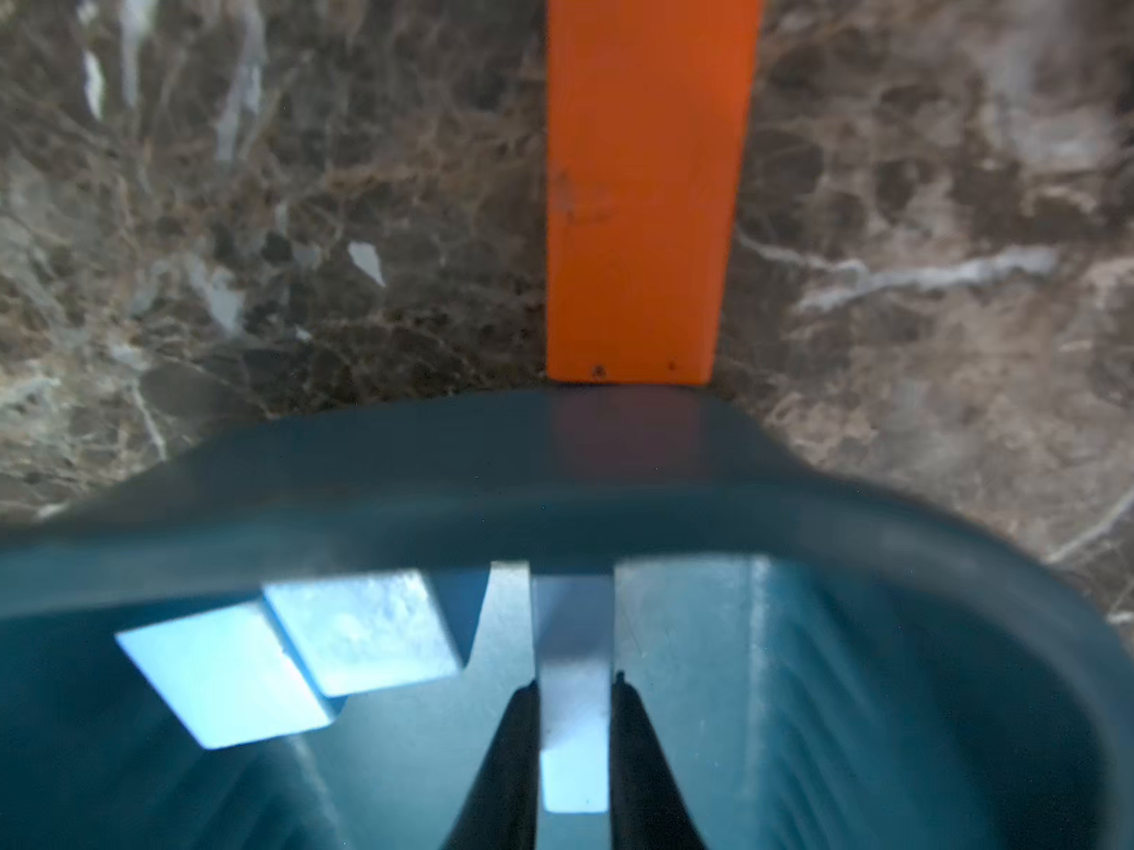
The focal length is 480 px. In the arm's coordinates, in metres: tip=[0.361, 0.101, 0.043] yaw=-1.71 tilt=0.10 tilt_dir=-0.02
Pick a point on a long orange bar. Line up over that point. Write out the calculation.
Long orange bar: at (645, 184)
Spot straight below the gripper: (571, 708)
Gap right in the image ≈ 0.011 m
Gap up in the image ≈ 0.089 m
Image right, in the arm's axes = (cos(yaw), sin(yaw)) = (cos(-1.71), sin(-1.71)) = (-0.139, -0.990)
Image up, in the arm's axes = (-sin(yaw), cos(yaw)) = (0.990, -0.139)
Move = gap right × image right + gap up × image up = 0.011 × (-0.139, -0.990) + 0.089 × (0.990, -0.139) = (0.087, -0.023) m
Target = tip + move = (0.361, 0.101) + (0.087, -0.023) = (0.448, 0.078) m
Distance to move = √(0.087² + (-0.023)²) = 0.090 m
Lined up before the move (within 0.02 m)? 0.090 ≥ 0.02, so no
